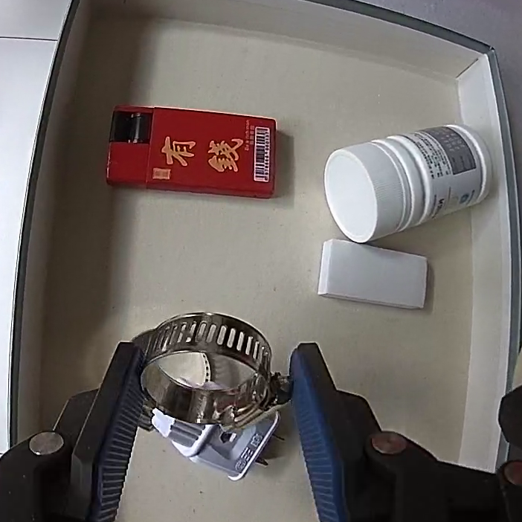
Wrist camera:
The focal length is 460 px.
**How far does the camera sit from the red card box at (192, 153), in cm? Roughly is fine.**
18 cm

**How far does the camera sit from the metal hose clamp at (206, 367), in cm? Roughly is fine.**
13 cm

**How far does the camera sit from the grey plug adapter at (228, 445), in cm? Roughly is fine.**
15 cm

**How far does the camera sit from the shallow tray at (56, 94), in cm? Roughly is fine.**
16 cm

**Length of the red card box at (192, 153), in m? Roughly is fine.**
0.07 m

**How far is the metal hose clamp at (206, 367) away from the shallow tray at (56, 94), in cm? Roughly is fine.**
11 cm

